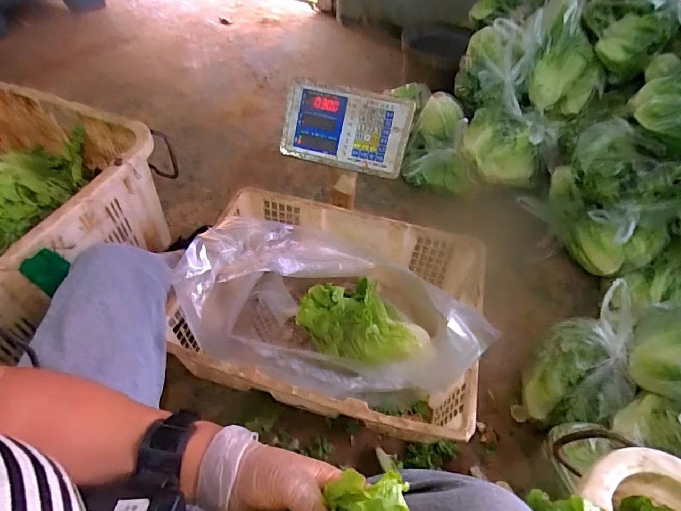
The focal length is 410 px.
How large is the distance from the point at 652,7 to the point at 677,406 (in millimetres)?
876

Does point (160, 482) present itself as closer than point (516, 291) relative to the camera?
Yes

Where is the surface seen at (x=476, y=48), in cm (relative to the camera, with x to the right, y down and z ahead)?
(38.1, -58.1, 115.2)

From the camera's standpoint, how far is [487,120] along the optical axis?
113.3 centimetres

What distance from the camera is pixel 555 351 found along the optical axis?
744mm

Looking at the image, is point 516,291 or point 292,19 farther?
point 292,19

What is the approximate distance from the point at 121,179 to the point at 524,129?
92.1 cm

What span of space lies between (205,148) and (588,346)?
3.580 ft

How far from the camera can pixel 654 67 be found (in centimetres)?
102.4

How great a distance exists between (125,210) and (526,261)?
37.29 inches

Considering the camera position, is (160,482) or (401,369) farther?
(401,369)

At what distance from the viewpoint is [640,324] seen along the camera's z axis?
2.656 feet

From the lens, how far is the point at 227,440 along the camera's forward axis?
33.5 cm

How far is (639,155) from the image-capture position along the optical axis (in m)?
0.85

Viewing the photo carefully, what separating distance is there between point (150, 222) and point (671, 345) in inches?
37.53

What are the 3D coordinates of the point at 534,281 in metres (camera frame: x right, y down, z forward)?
(0.495, 0.067, 1.049)

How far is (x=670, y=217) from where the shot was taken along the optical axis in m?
0.88

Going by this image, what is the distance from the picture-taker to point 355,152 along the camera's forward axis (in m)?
0.79

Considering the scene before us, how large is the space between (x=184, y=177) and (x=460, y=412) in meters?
1.02

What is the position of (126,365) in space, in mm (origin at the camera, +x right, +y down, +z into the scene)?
(-250, 128, 480)

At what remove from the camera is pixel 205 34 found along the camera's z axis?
5.784 ft

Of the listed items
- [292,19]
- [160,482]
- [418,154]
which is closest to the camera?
[160,482]

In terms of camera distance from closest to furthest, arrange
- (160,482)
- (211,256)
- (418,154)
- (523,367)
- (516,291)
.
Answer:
(160,482)
(211,256)
(523,367)
(516,291)
(418,154)
